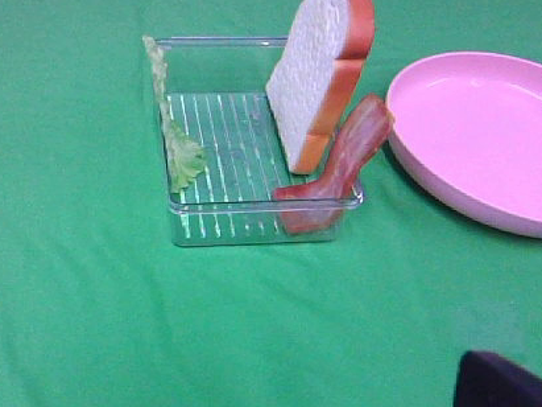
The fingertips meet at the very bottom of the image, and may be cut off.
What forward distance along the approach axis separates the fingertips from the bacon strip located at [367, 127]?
33.4 centimetres
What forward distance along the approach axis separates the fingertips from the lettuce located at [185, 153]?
40.5 centimetres
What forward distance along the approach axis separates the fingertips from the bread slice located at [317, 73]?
37.8 centimetres
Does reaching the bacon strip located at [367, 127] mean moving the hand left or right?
right
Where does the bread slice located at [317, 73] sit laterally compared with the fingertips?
9.7 centimetres right
